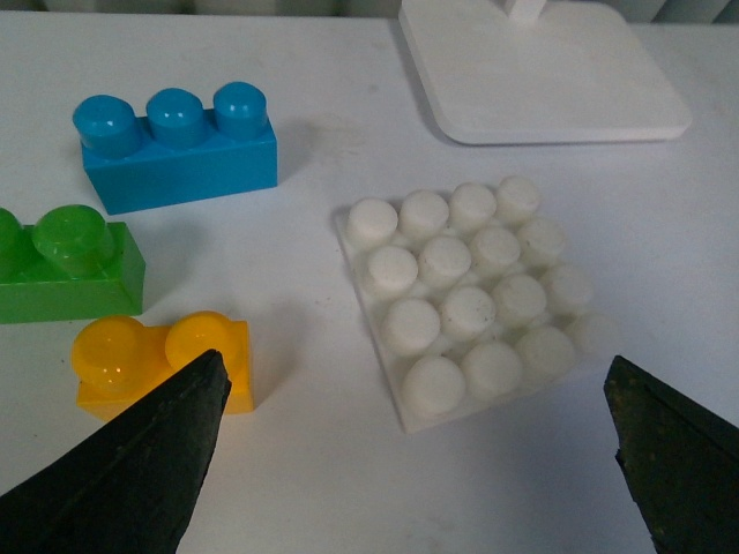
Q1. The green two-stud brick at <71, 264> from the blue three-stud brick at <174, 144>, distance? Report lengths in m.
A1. 0.082 meters

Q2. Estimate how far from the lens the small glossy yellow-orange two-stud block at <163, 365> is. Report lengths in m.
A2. 0.178 meters

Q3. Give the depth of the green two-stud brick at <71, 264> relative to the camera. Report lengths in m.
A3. 0.185 meters

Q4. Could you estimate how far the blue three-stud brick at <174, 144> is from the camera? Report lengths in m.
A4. 0.233 meters

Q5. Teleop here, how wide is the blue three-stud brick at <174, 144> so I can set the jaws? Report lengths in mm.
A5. 62 millimeters

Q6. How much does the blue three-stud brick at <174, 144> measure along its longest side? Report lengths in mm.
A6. 95 millimeters

